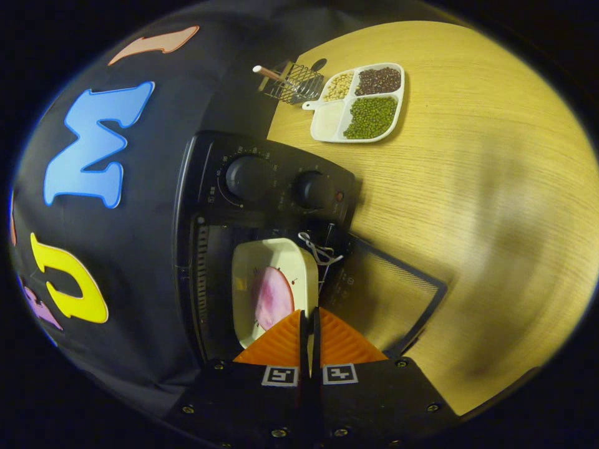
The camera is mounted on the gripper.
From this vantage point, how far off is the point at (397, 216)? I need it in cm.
That's 19.5cm.
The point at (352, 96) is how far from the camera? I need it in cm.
The camera is 22.2cm from the point at (352, 96).
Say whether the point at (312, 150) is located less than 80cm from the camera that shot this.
Yes
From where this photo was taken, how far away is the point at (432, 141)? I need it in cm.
Roughly 15.5cm.
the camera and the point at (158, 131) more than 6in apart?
Yes
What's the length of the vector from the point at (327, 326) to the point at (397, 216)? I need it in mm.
They're about 148mm apart.
